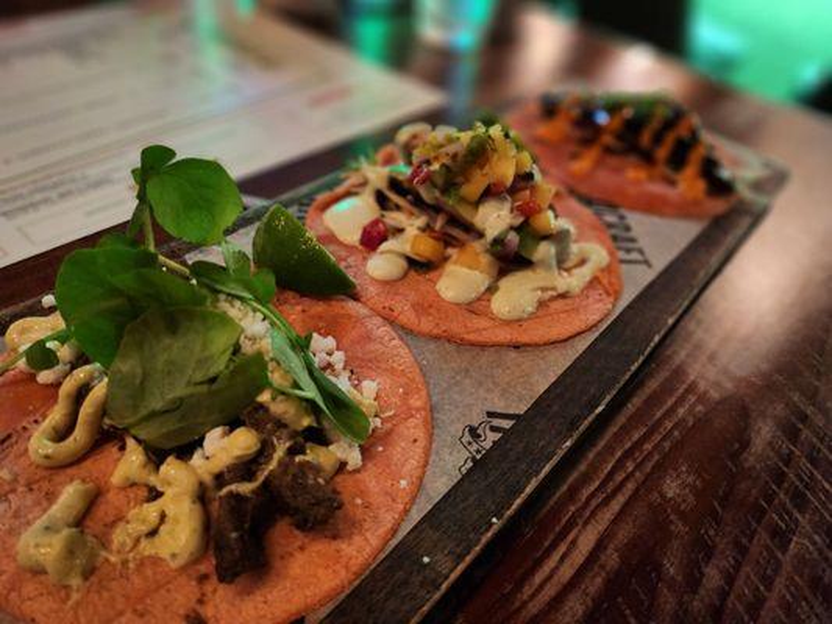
I want to know how far the red corn tortilla at pixel 478,315 is from the camera. Reply in plain English. Answer: Looks like 353 millimeters.
Judging by the image, how wide do you think the grilled beef chunk at pixel 267,498 is? Reply in plain English. Answer: Around 34 millimeters, I'd say.
what length is the taco at pixel 469,239
Reply in plain English. Answer: Somewhere around 126 millimeters.
Ignore everything else; how wide is the lime wedge at pixel 297,256? Reply in plain English. Answer: Probably around 22 millimeters.
Depth of the taco at pixel 469,239 from the viewer? Reply in plain English. Answer: Its depth is about 367 millimeters.
